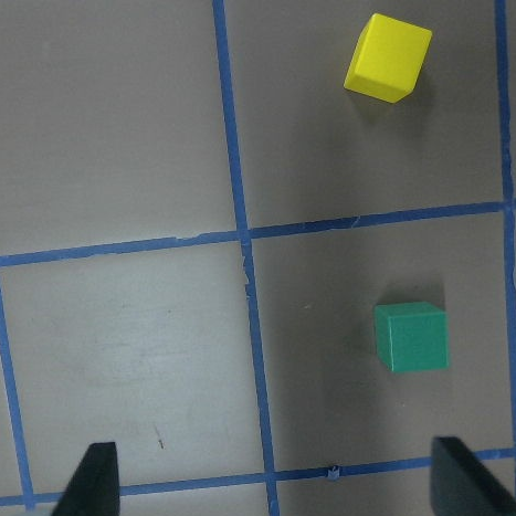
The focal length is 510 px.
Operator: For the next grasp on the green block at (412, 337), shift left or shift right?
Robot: right
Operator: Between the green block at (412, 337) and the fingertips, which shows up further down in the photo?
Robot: the fingertips
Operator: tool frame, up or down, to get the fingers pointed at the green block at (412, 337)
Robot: down
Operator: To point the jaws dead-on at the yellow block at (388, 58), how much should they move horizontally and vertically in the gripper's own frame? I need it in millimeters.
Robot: 109 millimeters right, 193 millimeters up
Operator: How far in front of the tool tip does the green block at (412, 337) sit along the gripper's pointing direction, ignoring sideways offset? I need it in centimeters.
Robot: about 26.4 centimeters
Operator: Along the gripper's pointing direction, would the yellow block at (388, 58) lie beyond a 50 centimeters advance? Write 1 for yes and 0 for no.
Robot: 0
